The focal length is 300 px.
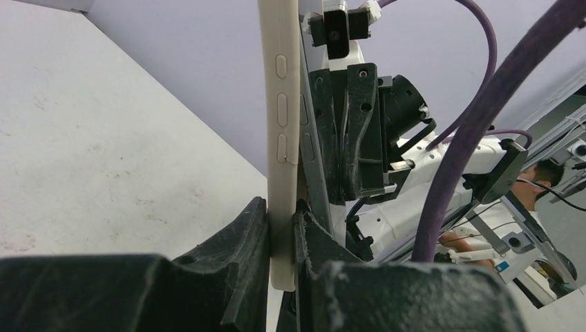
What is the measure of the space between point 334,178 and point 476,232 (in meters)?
0.784

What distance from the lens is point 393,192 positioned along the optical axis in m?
0.361

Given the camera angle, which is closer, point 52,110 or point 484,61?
point 52,110

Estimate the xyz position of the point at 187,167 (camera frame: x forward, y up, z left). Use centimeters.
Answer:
(56.1, 0.4, 19.5)

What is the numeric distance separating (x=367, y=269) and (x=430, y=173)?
0.413 metres

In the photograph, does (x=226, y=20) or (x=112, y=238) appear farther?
(x=226, y=20)

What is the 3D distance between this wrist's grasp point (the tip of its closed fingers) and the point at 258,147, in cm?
66.5

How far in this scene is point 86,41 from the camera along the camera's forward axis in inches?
24.57

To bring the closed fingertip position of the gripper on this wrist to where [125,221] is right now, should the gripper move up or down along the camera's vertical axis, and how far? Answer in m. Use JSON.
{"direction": "down", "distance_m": 0.049}

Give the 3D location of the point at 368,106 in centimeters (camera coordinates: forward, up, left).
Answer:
(21.5, 4.6, -5.6)

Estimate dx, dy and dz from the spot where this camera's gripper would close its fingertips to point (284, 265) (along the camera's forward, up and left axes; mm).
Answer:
(-20, -24, -2)

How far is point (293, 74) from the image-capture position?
0.339ft

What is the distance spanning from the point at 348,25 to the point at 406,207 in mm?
342

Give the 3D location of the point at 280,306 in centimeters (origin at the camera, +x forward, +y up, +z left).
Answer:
(47.6, -21.7, 1.8)

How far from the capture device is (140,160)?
482 mm

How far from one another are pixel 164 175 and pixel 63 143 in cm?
14.6

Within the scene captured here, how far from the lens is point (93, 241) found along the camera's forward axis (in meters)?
0.330

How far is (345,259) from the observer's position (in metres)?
0.077

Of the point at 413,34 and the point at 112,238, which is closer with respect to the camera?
the point at 112,238

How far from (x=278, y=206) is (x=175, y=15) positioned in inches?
30.16

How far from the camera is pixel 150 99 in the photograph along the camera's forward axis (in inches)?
25.23

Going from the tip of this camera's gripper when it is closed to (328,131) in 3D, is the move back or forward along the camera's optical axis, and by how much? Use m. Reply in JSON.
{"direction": "forward", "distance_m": 0.056}

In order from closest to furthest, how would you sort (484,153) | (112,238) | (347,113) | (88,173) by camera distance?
(347,113) → (112,238) → (88,173) → (484,153)

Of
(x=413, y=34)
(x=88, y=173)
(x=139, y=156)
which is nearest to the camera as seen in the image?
(x=88, y=173)

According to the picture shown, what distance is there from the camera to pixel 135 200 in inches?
16.42

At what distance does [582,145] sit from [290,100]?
83.4 cm

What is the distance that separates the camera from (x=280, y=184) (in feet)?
0.395
